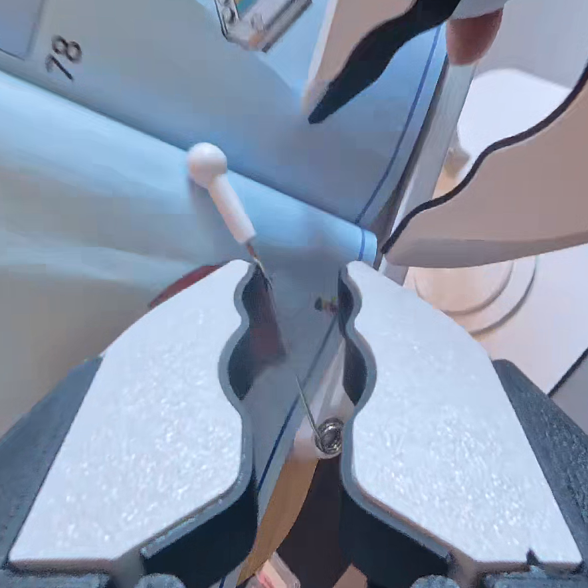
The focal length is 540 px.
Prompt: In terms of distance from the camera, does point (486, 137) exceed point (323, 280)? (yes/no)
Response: yes

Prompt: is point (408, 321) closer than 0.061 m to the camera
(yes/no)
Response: no

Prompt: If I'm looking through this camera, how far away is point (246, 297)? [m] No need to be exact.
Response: 0.12 m

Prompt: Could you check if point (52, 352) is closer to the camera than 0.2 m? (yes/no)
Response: yes

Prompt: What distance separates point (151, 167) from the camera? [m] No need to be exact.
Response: 0.14 m

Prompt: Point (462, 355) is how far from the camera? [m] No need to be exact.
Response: 0.10 m

